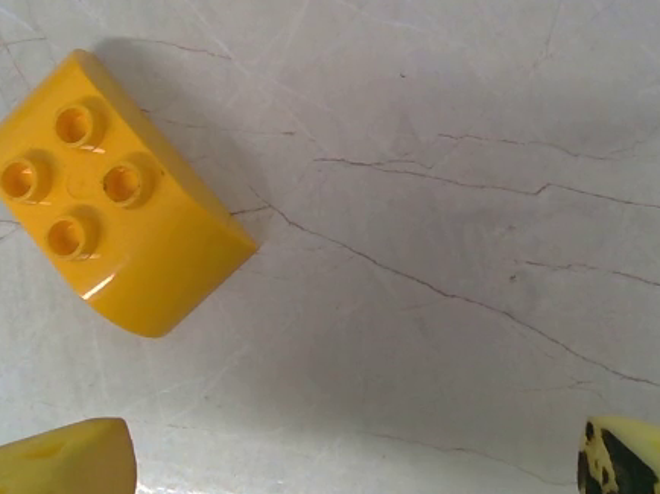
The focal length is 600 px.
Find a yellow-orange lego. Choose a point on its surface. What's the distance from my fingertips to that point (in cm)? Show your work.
Where the fingertips would meet: pixel (355, 449), depth ≈ 9.3 cm
Yellow-orange lego: pixel (111, 202), depth ≈ 11.9 cm
Forward = object depth − fingertip depth = 11.9 − 9.3 = 2.6 cm
Right of the fingertips ≈ -4.8 cm
Down from the fingertips ≈ -3.9 cm
Total distance = √(forward² + right² + down²) = √(2.6² + (-4.8)² + (-3.9)²) = 6.7 cm
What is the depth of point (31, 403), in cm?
14.3
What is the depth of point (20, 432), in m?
0.144
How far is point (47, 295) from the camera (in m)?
0.144
